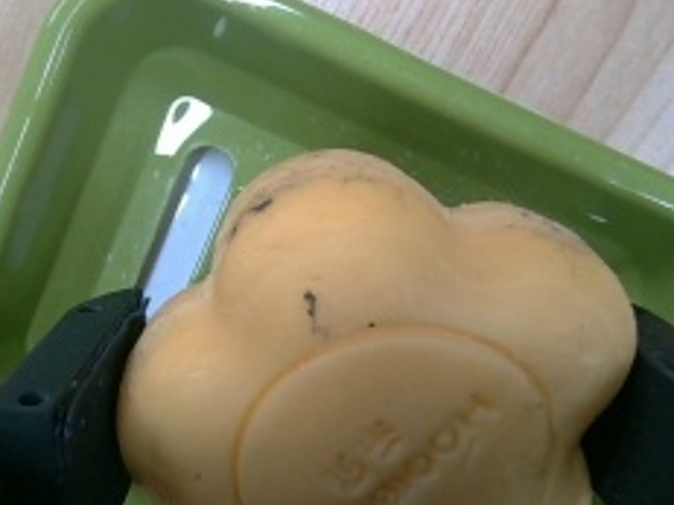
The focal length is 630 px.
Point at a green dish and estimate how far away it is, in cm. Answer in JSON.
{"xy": [261, 68], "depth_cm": 10.8}
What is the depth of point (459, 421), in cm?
6.7
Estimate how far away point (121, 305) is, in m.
0.093
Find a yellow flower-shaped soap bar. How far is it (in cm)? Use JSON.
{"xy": [374, 378], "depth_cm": 6.5}
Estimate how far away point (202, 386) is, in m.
0.069
